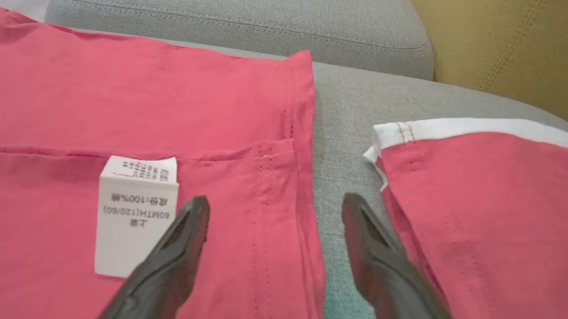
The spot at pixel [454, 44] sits 47.0 cm from the camera.
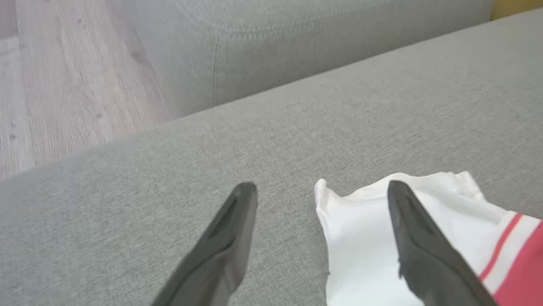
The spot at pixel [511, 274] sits 16.9 cm from the camera.
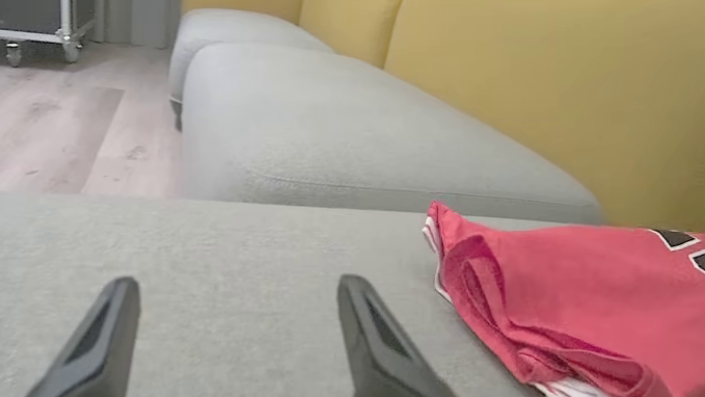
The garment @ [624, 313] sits 29.5 cm from the camera.
